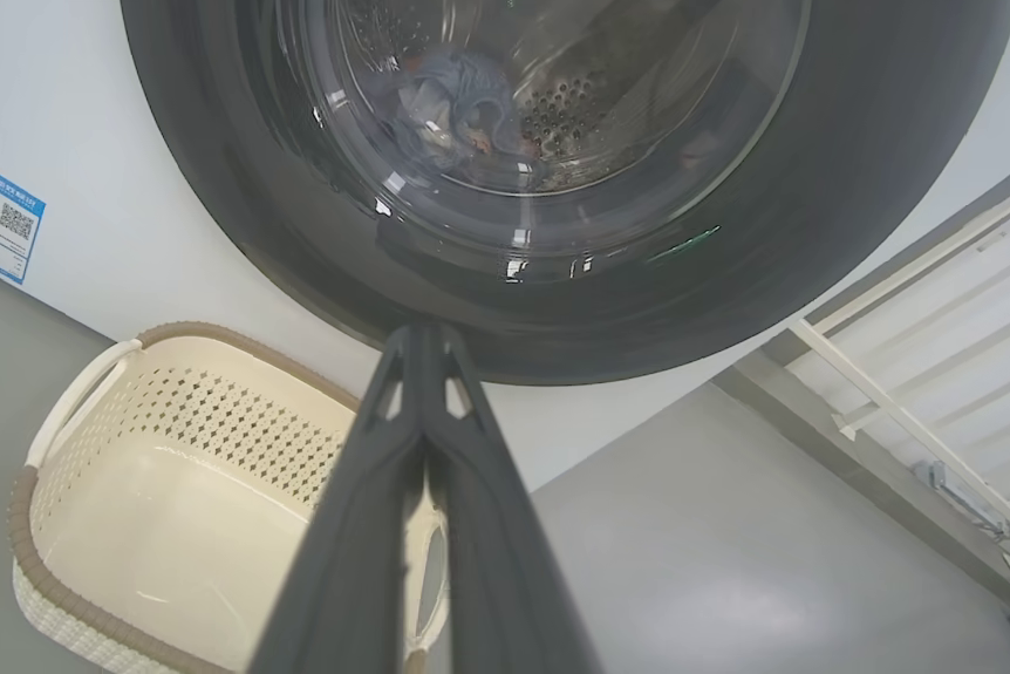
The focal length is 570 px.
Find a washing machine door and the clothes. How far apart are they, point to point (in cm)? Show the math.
Washing machine door: at (862, 181), depth ≈ 33.5 cm
Clothes: at (454, 102), depth ≈ 44.4 cm
Gap across the image ≈ 25.5 cm
Depth gap = 44.4 - 33.5 = 10.9 cm
Straight-line distance = √(gap across the image² + depth gap²) = √(25.5² + 10.9²) = 27.7 cm
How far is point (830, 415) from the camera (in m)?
1.764
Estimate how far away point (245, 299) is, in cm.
47.8
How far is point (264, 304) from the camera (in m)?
0.479
